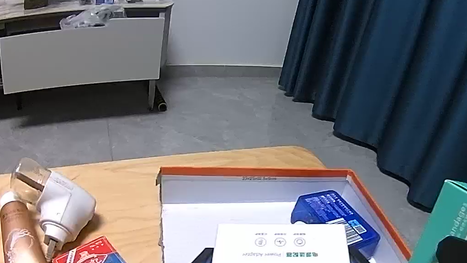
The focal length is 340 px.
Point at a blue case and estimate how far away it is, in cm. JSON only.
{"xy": [326, 207], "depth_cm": 36.9}
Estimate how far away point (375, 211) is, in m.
0.374
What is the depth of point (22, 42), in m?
0.819
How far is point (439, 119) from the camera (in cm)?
109.1
